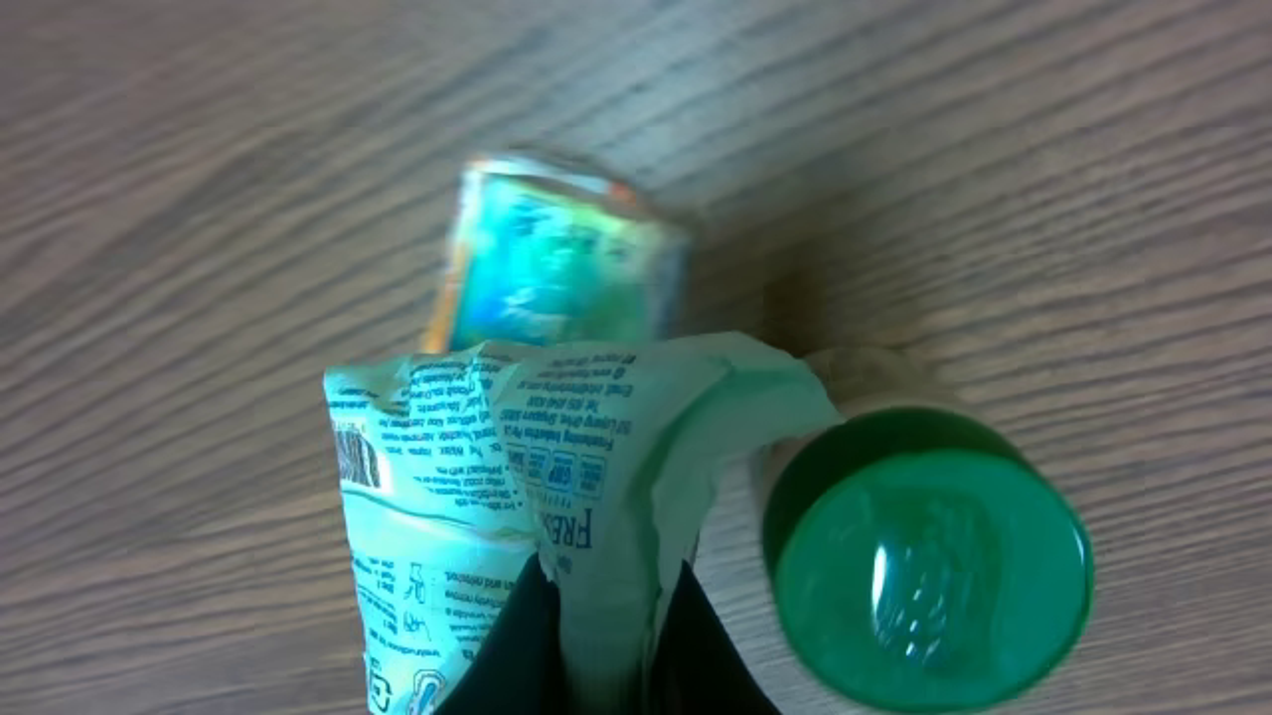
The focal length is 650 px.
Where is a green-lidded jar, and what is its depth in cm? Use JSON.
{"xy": [929, 563], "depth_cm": 13.3}
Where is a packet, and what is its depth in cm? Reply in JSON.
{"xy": [523, 449], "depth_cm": 8.8}
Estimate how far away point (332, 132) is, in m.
0.204
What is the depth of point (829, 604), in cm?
13.9
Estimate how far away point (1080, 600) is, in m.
0.131
